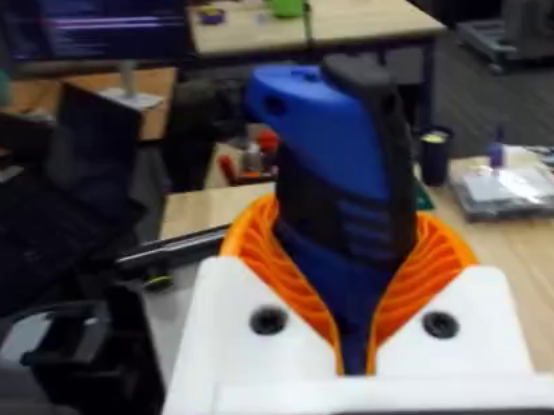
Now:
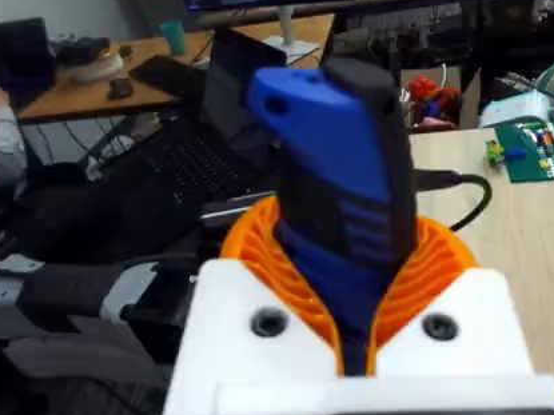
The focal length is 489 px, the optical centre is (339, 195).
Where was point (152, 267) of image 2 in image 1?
[45, 316]
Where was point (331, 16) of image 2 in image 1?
[173, 70]
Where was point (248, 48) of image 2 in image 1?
[102, 106]
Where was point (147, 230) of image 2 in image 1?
out of view
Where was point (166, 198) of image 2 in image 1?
[13, 258]
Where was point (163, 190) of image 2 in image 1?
[8, 250]
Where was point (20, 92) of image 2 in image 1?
out of view
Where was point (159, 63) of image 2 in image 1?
out of view
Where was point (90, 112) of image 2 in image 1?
out of view
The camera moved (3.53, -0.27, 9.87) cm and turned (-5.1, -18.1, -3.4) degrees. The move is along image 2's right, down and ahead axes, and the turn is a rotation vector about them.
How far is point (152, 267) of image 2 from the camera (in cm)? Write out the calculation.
In image 1: (45, 316)
Lens distortion: small
Without the rotation = (45, 316) rotated by (5.1, 18.1, 3.4) degrees = (225, 248)
Disparity in x = 225 - 152 = 73 px
Pixels from centre = 225 - 339 = -114 px
Depth = (focal length · move right - pixels from centre · move ahead) / disparity = (489 · 3.53 - (-114) · 9.87) / 73 = (1726.17 - (-1125.18)) / 73 = 2851.35 / 73 = 39.1 cm
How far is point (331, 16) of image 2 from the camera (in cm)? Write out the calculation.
In image 1: (173, 70)
Lens distortion: small
Without the rotation = (173, 70) rotated by (5.1, 18.1, 3.4) degrees = (340, 25)
Disparity in x = 340 - 331 = 9 px, too small to triangulate
Depth ≈ 177.7 cm
